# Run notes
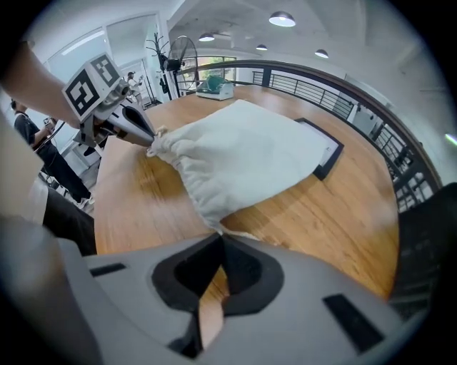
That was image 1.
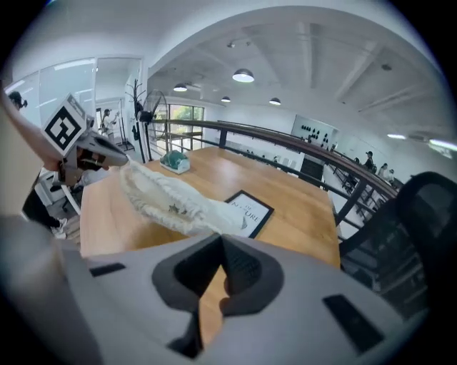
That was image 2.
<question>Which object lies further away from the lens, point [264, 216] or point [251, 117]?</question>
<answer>Point [251, 117].</answer>
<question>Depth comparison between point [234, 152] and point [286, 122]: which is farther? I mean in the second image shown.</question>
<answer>Point [286, 122].</answer>
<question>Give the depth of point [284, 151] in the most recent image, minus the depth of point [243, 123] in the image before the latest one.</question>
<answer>532 cm.</answer>
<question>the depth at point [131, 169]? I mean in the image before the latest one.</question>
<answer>17 cm.</answer>
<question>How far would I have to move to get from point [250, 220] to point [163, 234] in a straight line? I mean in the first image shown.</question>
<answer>10 cm.</answer>
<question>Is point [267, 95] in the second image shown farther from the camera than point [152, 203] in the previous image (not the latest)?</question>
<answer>Yes.</answer>
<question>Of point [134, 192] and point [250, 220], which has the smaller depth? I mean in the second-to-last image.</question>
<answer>Point [250, 220].</answer>
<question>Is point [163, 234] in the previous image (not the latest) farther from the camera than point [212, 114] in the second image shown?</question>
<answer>No.</answer>
